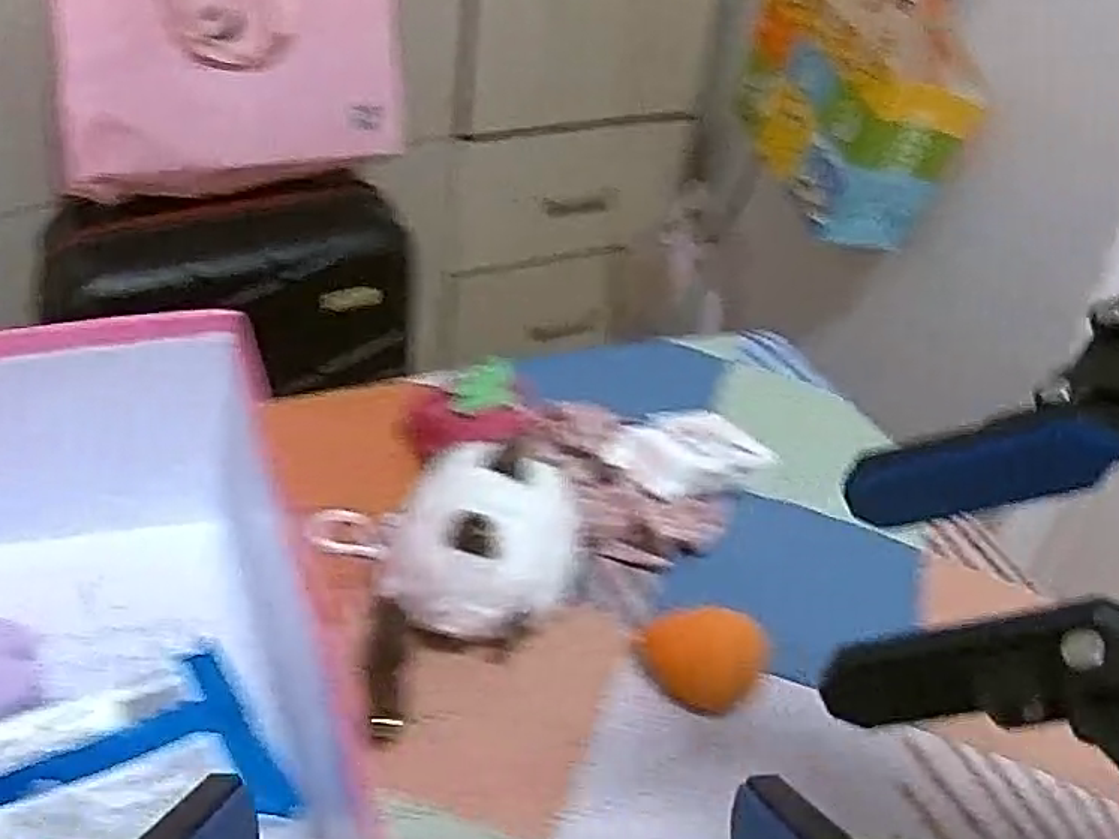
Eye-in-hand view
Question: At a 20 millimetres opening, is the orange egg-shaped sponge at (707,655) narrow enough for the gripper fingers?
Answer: no

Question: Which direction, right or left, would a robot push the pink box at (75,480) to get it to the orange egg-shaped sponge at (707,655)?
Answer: right

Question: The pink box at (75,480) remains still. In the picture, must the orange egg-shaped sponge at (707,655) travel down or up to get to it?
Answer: up

